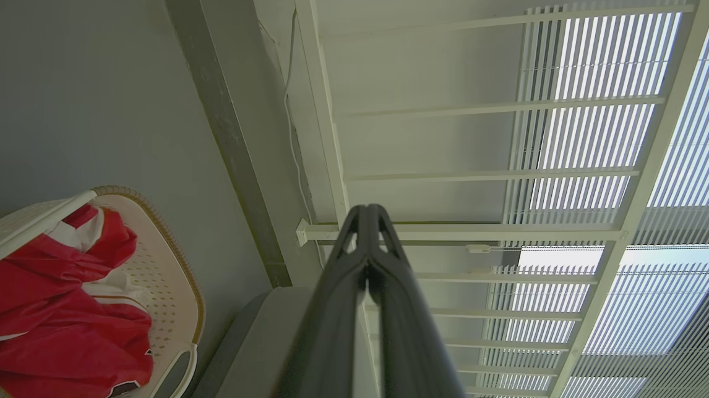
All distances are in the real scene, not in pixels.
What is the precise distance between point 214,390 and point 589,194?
1.054 m

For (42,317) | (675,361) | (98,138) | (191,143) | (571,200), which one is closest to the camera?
(42,317)

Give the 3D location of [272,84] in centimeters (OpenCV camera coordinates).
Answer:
(-23.3, -32.7, 85.2)

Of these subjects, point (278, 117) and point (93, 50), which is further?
point (278, 117)

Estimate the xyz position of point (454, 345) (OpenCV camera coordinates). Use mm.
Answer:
(410, 602, 1233)

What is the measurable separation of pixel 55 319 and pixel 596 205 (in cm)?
119.4

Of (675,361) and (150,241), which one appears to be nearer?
(150,241)

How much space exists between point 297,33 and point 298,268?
0.713m

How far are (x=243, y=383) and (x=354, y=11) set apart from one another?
0.907 meters

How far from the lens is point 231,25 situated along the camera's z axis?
66.0cm

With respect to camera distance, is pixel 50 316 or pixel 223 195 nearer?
pixel 50 316

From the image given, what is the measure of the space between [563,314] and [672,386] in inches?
36.97

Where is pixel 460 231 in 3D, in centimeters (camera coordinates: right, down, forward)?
(32.3, 9.8, 91.9)

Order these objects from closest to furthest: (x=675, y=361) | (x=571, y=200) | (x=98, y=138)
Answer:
(x=98, y=138) → (x=571, y=200) → (x=675, y=361)

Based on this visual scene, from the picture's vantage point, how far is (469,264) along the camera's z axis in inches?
46.08

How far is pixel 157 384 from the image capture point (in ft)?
1.297

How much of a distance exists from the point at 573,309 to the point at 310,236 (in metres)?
0.972

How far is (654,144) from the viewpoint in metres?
0.679

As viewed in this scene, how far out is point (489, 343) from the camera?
118.7 cm

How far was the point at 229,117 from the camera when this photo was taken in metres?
0.674

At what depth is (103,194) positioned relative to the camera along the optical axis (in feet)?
1.039

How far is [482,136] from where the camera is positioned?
0.942 m

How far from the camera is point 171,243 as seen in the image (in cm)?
41.4
